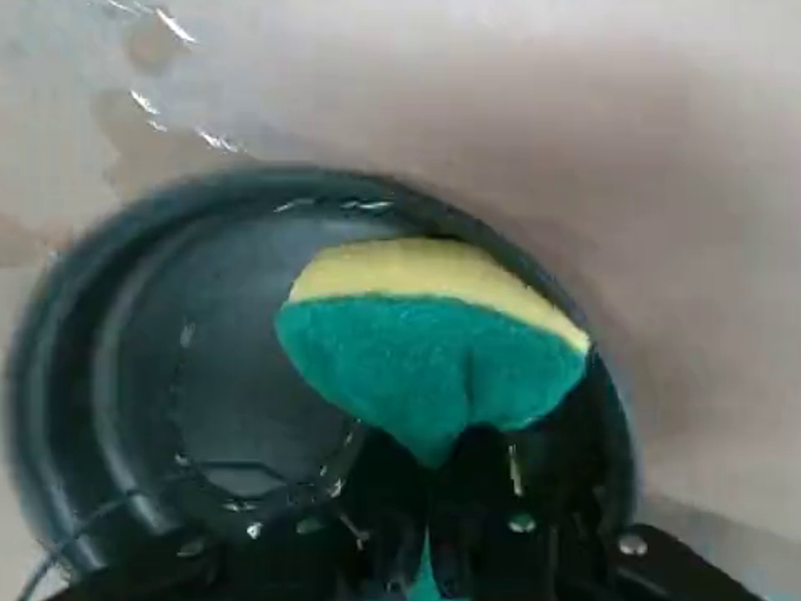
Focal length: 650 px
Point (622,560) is 3.2 inches above the table.
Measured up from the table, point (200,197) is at 1.0 inches.
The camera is 6.3 inches above the table.
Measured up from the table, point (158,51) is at 0.0 inches.
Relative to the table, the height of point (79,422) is 0.7 inches.
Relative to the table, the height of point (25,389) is 1.0 inches.
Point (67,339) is 0.8 inches above the table.
